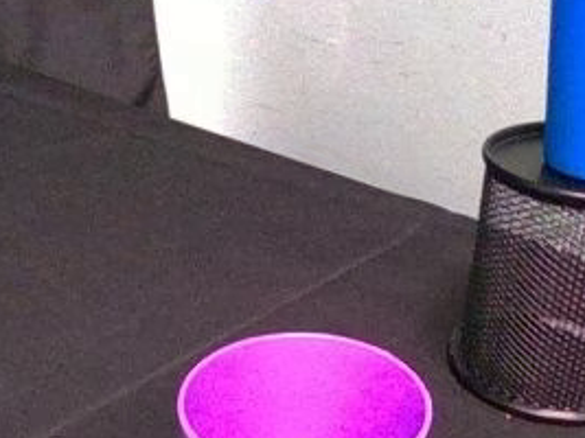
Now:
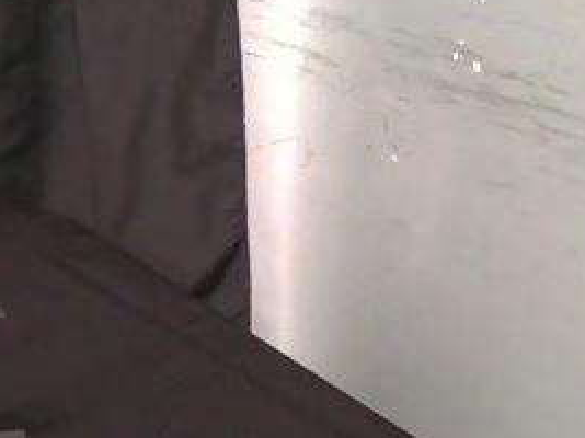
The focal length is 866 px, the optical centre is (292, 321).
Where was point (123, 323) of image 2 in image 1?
[36, 117]
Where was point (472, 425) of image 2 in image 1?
hidden
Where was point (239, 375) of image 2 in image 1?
[160, 144]
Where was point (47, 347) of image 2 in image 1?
out of view
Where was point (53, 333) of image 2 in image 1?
out of view
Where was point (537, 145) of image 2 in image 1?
out of view
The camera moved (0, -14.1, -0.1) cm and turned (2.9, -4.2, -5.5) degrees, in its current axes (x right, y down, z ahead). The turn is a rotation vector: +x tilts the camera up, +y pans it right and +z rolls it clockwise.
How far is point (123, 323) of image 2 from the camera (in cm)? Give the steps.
In image 1: (36, 117)
Lens distortion: small
With the camera's turn undone = (36, 117) rotated by (-2.9, 4.2, 5.5) degrees = (124, 146)
Shift in y = 146 - 323 = -177 px
Pixels from centre = 146 - 321 = -175 px
Depth = (focal length × move down - pixels from centre × move ahead) / shift = (866 × (-14.1) - (-175) × (-0.1)) / (-177) = (-12210.6 - 17.5) / (-177) = -12228.1 / (-177) = 69.1 cm
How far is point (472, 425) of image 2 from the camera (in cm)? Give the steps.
In image 1: hidden, so can't triangulate
Depth ≈ 91.5 cm
